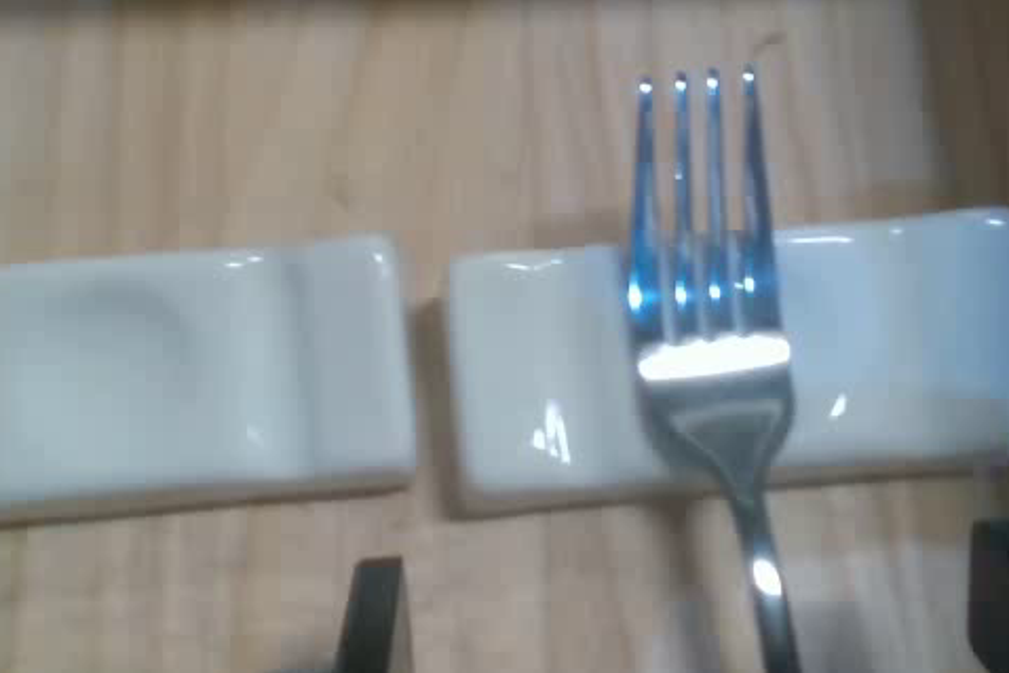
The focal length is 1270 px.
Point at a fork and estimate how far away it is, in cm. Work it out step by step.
Position in the image: (710, 342)
Edges: (653, 436), (791, 419)
Size in the image = sqrt((791 - 653)**2 + (436 - 419)**2) = 139 px
Physical size ~ 2.3 cm
Depth = focal length * physical size / size in the image = 1270 * 2.3 / 139 = 21.0 cm
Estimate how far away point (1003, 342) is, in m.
0.225
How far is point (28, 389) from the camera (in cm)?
22.1
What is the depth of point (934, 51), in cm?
26.0
